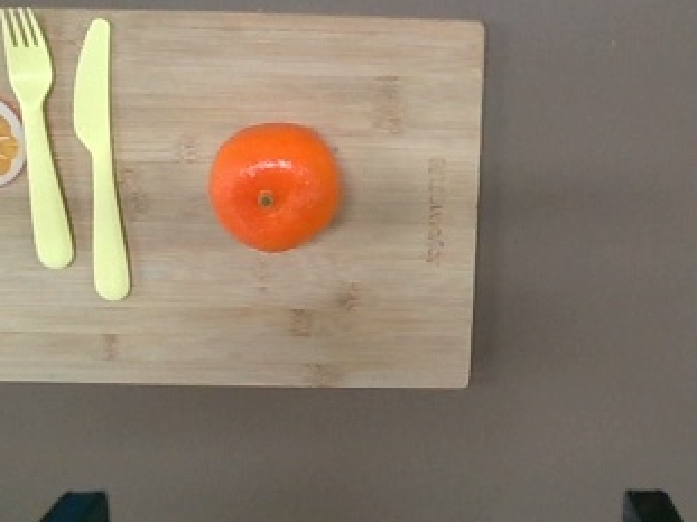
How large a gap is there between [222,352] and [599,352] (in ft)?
0.814

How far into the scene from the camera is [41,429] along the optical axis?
24.03 inches

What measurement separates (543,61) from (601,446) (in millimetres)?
268

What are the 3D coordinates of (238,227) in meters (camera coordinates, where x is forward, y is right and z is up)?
(0.493, -0.060, 0.020)

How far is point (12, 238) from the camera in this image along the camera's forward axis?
0.556m

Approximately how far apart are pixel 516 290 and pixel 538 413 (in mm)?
90

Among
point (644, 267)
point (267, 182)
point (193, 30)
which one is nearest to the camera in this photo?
point (267, 182)

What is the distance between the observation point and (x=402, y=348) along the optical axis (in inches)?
22.35

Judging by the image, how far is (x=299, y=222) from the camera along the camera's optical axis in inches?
19.30

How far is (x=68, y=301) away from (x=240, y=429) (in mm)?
141

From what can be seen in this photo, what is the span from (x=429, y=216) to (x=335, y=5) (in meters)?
0.142

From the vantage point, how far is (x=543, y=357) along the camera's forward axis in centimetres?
58.1

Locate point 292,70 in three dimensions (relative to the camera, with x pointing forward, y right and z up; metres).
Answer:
(0.519, -0.033, 0.115)

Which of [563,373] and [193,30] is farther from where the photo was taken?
[563,373]

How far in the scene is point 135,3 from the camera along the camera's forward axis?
20.64 inches

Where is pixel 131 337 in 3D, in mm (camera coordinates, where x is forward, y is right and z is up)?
(575, -137, -47)

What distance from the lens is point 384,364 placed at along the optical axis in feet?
1.874

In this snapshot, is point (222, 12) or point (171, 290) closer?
point (222, 12)

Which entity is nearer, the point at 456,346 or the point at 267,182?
the point at 267,182

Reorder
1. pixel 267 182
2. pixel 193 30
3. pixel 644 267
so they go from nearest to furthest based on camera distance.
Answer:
pixel 267 182
pixel 193 30
pixel 644 267

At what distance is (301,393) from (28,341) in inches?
6.98

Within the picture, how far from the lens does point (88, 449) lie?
61.3 cm

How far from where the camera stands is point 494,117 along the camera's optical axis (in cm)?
53.5
